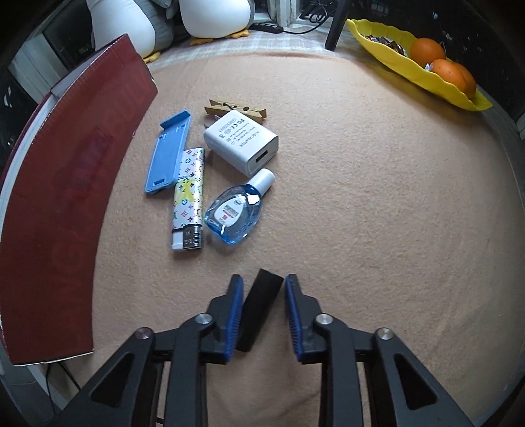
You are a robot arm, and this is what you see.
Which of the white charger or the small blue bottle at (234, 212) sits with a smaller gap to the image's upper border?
the white charger

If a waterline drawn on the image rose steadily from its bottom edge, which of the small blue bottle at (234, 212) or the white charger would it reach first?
the small blue bottle

